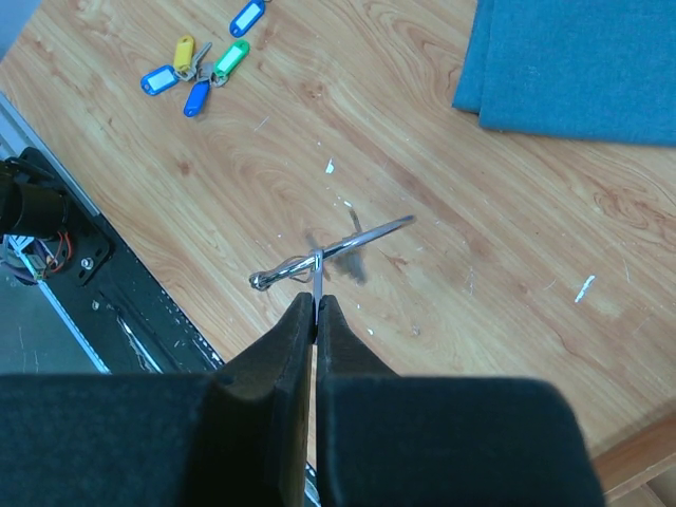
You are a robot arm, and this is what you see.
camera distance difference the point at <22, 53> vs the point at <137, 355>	9.4 centimetres
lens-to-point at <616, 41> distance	33.1 centimetres
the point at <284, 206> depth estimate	42.7 centimetres
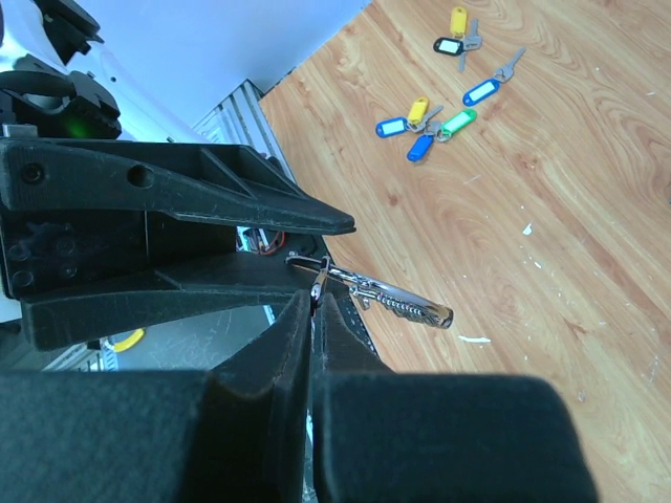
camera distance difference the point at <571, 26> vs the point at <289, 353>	41.2 centimetres
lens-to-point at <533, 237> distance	45.5 centimetres
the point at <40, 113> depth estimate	23.8 centimetres
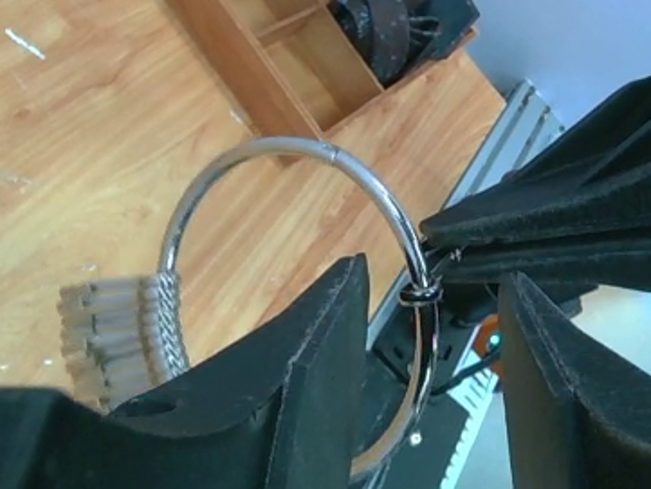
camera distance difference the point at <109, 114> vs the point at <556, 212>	32.3 centimetres
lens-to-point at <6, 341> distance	40.1 centimetres
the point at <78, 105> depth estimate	46.2 centimetres
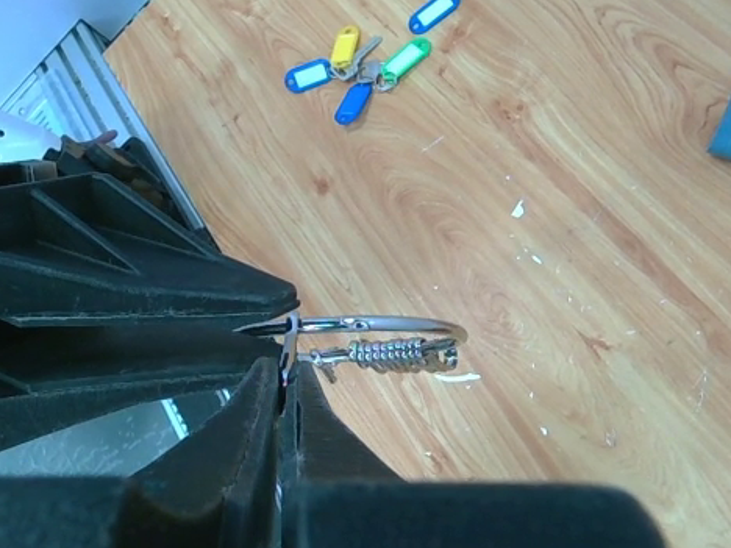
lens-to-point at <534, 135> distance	49.3 centimetres
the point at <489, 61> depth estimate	52.1 centimetres
